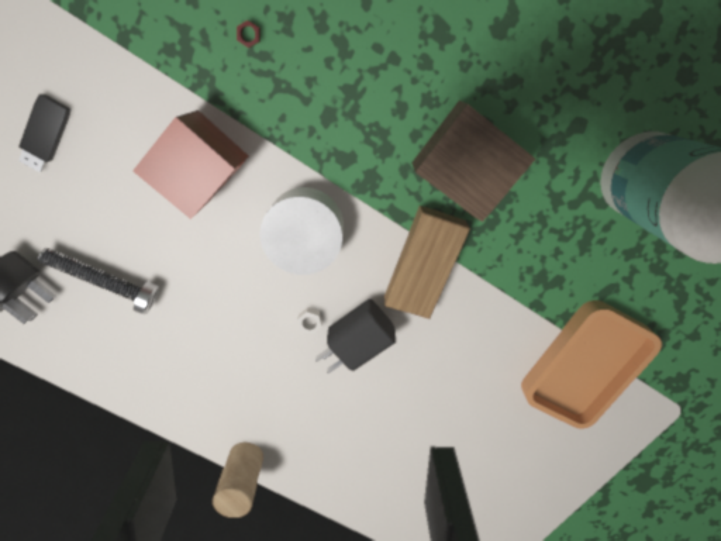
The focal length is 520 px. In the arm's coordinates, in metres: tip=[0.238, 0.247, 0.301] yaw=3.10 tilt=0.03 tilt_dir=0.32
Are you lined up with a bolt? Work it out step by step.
Bolt: pixel (102, 279)
Spot straight below the gripper: (337, 235)
Gap right in the image ≈ -0.161 m
Gap up in the image ≈ -0.043 m
Image right, in the arm's axes = (cos(yaw), sin(yaw)) = (cos(3.10), sin(3.10)) = (-0.999, 0.042)
Image up, in the arm's axes = (-sin(yaw), cos(yaw)) = (-0.042, -0.999)
Move = gap right · image right + gap up · image up = -0.161 · (-0.999, 0.042) + (-0.043) · (-0.042, -0.999) = (0.163, 0.036) m
New position = tip + move = (0.238, 0.247) + (0.163, 0.036) = (0.401, 0.283) m
Distance to move = √(0.163² + 0.036²) = 0.167 m
Lined up (within 0.02 m)? 0.167 ≥ 0.02, so no
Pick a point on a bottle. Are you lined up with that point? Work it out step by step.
Bottle: pixel (669, 190)
Spot straight below the gripper: (337, 235)
Gap right in the image ≈ 0.172 m
Gap up in the image ≈ 0.049 m
Image right, in the arm's axes = (cos(yaw), sin(yaw)) = (cos(3.10), sin(3.10)) = (-0.999, 0.042)
Image up, in the arm's axes = (-sin(yaw), cos(yaw)) = (-0.042, -0.999)
Move = gap right · image right + gap up · image up = 0.172 · (-0.999, 0.042) + 0.049 · (-0.042, -0.999) = (-0.174, -0.042) m
New position = tip + move = (0.238, 0.247) + (-0.174, -0.042) = (0.064, 0.205) m
Distance to move = √((-0.174)² + (-0.042)²) = 0.179 m
Lined up (within 0.02 m)? 0.179 ≥ 0.02, so no
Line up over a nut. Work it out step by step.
Nut: pixel (304, 324)
Spot straight below the gripper: (337, 235)
Gap right in the image ≈ -0.023 m
Gap up in the image ≈ -0.078 m
Image right, in the arm's axes = (cos(yaw), sin(yaw)) = (cos(3.10), sin(3.10)) = (-0.999, 0.042)
Image up, in the arm's axes = (-sin(yaw), cos(yaw)) = (-0.042, -0.999)
Move = gap right · image right + gap up · image up = -0.023 · (-0.999, 0.042) + (-0.078) · (-0.042, -0.999) = (0.026, 0.077) m
New position = tip + move = (0.238, 0.247) + (0.026, 0.077) = (0.264, 0.324) m
Distance to move = √(0.026² + 0.077²) = 0.081 m
Lined up to begin with (within 0.02 m)? 0.081 ≥ 0.02, so no
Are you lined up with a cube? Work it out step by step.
Cube: pixel (190, 162)
Spot straight below the gripper: (337, 235)
Gap right in the image ≈ -0.084 m
Gap up in the image ≈ 0.046 m
Image right, in the arm's axes = (cos(yaw), sin(yaw)) = (cos(3.10), sin(3.10)) = (-0.999, 0.042)
Image up, in the arm's axes = (-sin(yaw), cos(yaw)) = (-0.042, -0.999)
Move = gap right · image right + gap up · image up = -0.084 · (-0.999, 0.042) + 0.046 · (-0.042, -0.999) = (0.082, -0.049) m
New position = tip + move = (0.238, 0.247) + (0.082, -0.049) = (0.320, 0.198) m
Distance to move = √(0.082² + (-0.049)²) = 0.096 m
Lined up (within 0.02 m)? 0.096 ≥ 0.02, so no
